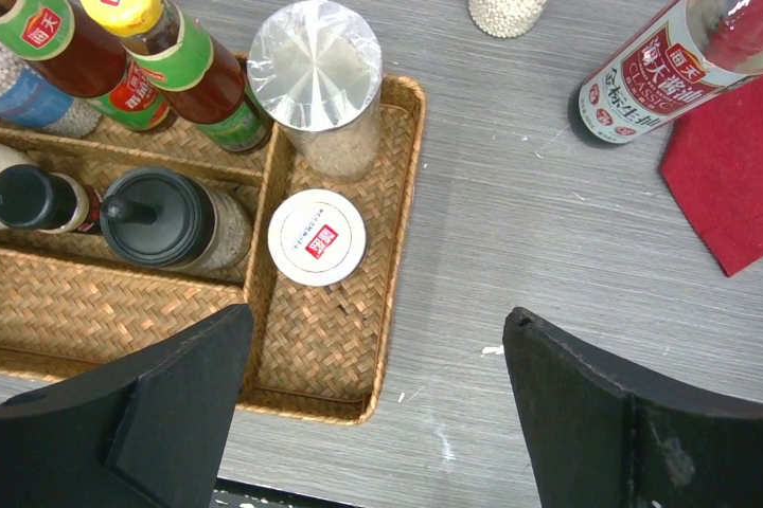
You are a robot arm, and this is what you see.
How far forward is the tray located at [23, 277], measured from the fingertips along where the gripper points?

0.152 meters

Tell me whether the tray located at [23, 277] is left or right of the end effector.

left

